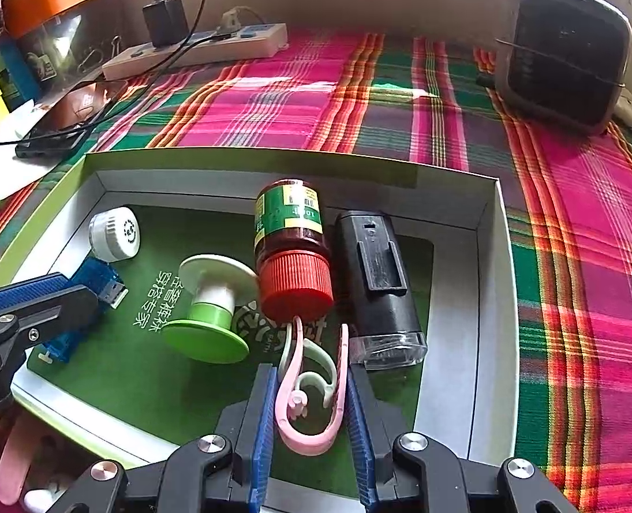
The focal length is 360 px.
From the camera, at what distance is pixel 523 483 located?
0.054 meters

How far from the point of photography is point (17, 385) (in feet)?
0.408

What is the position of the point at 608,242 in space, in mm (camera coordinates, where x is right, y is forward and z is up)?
(181, 164, 14)

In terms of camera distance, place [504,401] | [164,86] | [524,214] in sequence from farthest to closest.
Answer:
[164,86]
[524,214]
[504,401]

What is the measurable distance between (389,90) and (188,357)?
256 millimetres

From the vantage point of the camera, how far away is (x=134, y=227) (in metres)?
0.172

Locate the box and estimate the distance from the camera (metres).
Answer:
(493, 268), 0.131 metres

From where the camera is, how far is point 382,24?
1.335ft

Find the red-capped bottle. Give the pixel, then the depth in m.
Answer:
(288, 244), 0.131 m

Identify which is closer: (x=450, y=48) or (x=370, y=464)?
(x=370, y=464)

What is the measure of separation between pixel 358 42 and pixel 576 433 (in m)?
0.433

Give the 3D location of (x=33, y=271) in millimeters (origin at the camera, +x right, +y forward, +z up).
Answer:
(-164, 159, -5)

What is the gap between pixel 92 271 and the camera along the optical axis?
0.149m

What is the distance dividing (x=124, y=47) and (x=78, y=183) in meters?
0.534

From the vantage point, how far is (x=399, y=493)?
61mm

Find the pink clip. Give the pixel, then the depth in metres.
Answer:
(309,438), 0.095 metres

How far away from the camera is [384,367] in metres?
0.122

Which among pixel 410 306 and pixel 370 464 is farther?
pixel 410 306

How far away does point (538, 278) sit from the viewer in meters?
0.152

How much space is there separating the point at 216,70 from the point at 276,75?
3.02 inches
